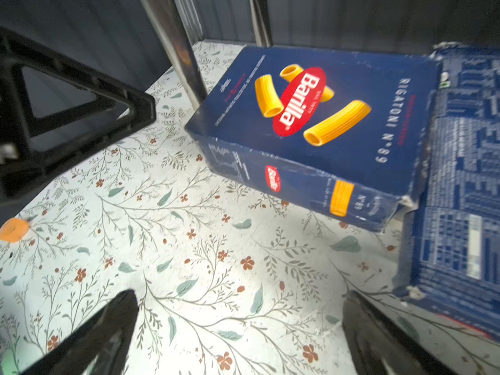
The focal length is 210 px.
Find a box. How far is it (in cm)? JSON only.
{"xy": [349, 171], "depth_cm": 15.8}
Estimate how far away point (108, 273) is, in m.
0.305
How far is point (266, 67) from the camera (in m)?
0.228
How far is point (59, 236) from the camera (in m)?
0.364
